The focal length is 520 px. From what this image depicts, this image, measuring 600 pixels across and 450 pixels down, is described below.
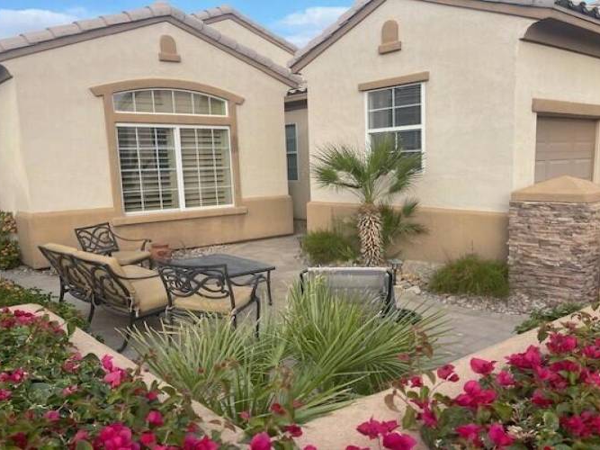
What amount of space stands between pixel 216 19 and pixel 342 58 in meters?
7.56

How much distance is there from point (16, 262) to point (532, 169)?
9.10m

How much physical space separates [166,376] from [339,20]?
826 centimetres

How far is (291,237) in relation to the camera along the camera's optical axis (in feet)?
41.4

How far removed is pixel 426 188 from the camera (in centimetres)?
852

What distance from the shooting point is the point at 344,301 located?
3801 millimetres

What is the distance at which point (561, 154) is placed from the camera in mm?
8713

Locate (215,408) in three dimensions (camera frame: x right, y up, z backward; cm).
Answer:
(-41, -89, -255)

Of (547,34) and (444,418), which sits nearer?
(444,418)

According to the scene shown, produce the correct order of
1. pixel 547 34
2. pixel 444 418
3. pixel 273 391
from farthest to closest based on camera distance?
pixel 547 34 > pixel 273 391 > pixel 444 418

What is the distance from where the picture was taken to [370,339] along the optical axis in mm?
3369

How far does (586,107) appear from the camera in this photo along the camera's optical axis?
840 centimetres

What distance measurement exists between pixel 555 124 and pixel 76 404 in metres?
8.41

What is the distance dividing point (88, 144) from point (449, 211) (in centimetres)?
652

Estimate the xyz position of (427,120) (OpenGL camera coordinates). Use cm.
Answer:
(204, 167, -838)

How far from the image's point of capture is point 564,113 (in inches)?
320

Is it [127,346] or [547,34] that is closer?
[127,346]

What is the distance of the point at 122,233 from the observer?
399 inches

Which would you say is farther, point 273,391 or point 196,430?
point 273,391

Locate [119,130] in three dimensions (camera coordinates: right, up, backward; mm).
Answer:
(-3493, 1833, -10073)

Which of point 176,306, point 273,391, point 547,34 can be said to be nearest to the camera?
point 273,391

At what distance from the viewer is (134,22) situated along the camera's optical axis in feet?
32.7

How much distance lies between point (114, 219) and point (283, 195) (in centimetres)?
409
